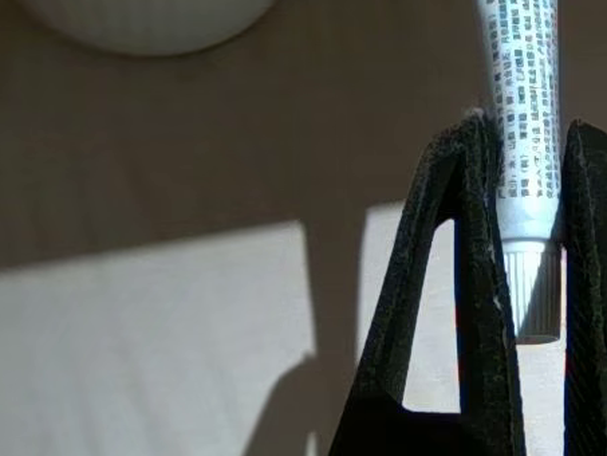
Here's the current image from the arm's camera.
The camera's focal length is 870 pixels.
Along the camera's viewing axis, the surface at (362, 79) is 10.9 inches out.
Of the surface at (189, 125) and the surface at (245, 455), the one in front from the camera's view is the surface at (245, 455).
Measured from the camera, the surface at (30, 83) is 10.5 inches away.
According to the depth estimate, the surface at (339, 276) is 9.9 inches from the camera.
